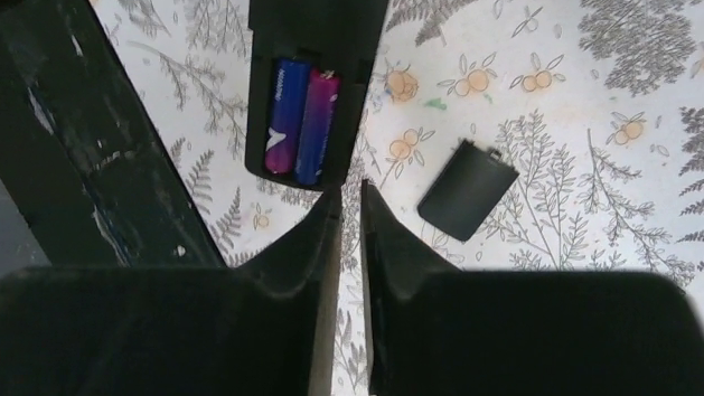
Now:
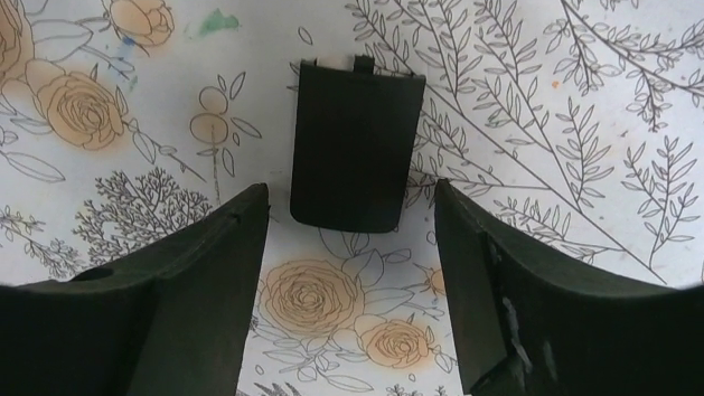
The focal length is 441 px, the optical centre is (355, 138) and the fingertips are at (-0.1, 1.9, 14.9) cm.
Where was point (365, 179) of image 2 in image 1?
[466, 208]
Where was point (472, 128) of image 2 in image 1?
[527, 206]
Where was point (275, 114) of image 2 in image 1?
[437, 158]
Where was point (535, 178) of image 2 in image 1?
[545, 245]
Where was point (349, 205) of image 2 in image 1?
[450, 217]
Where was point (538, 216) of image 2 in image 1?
[538, 266]
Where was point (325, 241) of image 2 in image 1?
[423, 231]
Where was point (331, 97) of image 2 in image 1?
[471, 162]
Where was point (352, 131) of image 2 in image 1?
[472, 182]
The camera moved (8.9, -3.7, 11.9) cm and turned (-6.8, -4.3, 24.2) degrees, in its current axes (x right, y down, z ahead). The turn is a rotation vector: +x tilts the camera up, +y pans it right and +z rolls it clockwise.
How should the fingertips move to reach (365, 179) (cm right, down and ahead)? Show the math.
Same point in image 1: (466, 208)
Lens distortion: small
Without the rotation = (466, 208) rotated by (6.8, 4.3, -24.2) degrees = (509, 98)
Parallax in x = 509 - 365 = 144 px
Pixels from centre = 509 - 355 = 154 px
Depth = (focal length · move right - pixels from centre · move ahead) / parallax = (441 · 8.9 - 154 · 11.9) / 144 = (3924.9 - 1832.6) / 144 = 2092.3 / 144 = 14.5 cm
Right of the camera = (x - centre x) · depth / focal length = (365 - 355) · 14.5 / 441 = 0.3 cm
Down from the camera = (y - centre y) · depth / focal length = (179 - 138) · 14.5 / 441 = 1.3 cm
From the fingertips = (right, down, depth) - fingertips = (0.3, 1.3, 14.5) - (-0.1, 1.9, 14.9) = (0.4, -0.6, -0.4) cm
If I closed now, would that point be between the fingertips? yes
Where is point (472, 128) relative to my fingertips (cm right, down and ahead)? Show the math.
Same point in image 1: (527, 206)
Lens distortion: small
Without the rotation = (527, 206) rotated by (6.8, 4.3, -24.2) degrees = (568, 70)
Parallax in x = 568 - 472 = 96 px
Pixels from centre = 568 - 355 = 213 px
Depth = (focal length · move right - pixels from centre · move ahead) / parallax = (441 · 8.9 - 213 · 11.9) / 96 = (3924.9 - 2534.7) / 96 = 1390.2 / 96 = 14.5 cm
Right of the camera = (x - centre x) · depth / focal length = (472 - 355) · 14.5 / 441 = 3.8 cm
Down from the camera = (y - centre y) · depth / focal length = (128 - 138) · 14.5 / 441 = -0.3 cm
From the fingertips = (right, down, depth) - fingertips = (3.8, -0.3, 14.5) - (-0.1, 1.9, 14.9) = (3.9, -2.2, -0.4) cm
If I closed now, would that point be between the fingertips? maybe
